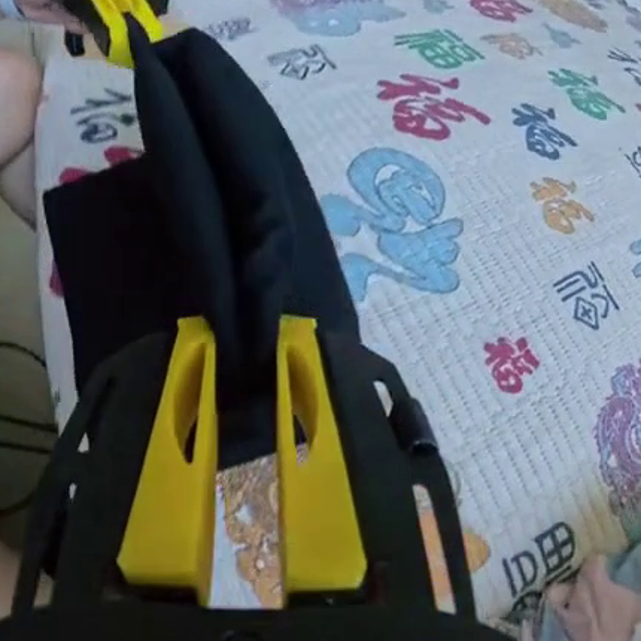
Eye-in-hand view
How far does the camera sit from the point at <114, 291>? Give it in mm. Looks like 298 mm.
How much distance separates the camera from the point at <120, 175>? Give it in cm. It's 32.7 cm away.
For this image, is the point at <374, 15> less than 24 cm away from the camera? No.
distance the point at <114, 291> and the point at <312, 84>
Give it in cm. My estimate is 30.9 cm.
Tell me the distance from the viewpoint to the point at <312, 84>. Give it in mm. 422 mm.
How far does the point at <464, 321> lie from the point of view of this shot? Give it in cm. Maybe 32.6 cm.
